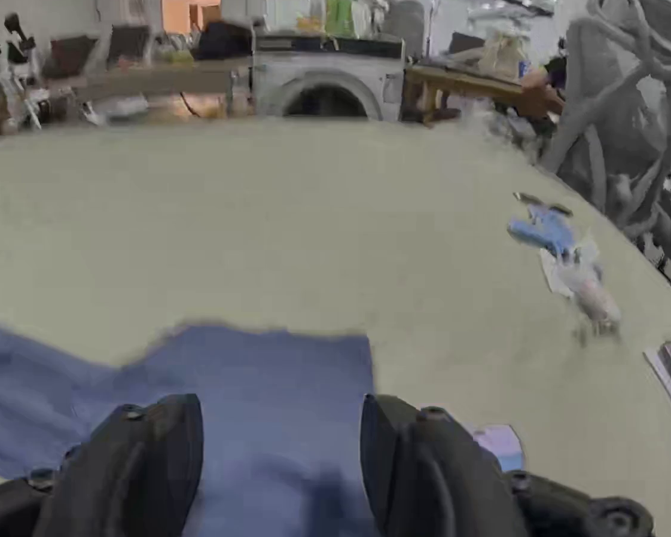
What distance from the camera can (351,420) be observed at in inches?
9.16

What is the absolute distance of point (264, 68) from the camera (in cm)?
114.2

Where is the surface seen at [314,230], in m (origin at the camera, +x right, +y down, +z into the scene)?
(-0.027, -0.049, 0.440)

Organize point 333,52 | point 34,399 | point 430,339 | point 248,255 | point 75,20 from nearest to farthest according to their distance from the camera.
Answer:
1. point 34,399
2. point 430,339
3. point 248,255
4. point 333,52
5. point 75,20

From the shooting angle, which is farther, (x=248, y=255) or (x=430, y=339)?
(x=248, y=255)

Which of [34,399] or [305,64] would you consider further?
[305,64]

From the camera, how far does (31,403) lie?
0.181 m

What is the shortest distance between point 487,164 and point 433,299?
58.4 centimetres

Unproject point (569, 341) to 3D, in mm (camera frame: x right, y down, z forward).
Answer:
(256, 80, 313)

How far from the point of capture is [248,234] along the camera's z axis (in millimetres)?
421

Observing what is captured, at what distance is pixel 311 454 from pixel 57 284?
333 millimetres

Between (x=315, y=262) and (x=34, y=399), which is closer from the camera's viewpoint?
(x=34, y=399)

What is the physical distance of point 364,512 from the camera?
0.182m

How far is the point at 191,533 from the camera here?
153 mm

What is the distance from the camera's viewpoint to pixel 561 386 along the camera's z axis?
0.267 meters

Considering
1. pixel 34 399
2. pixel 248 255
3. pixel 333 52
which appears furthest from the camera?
pixel 333 52

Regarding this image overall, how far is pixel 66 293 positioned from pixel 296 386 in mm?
274

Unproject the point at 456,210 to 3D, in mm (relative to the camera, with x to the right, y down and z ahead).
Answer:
(196, -90, 527)

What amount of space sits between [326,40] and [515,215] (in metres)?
0.998

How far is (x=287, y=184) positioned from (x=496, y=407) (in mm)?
452

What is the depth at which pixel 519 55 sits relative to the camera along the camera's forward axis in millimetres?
1099

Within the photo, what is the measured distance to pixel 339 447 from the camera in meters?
0.216

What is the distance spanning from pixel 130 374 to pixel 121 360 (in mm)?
22
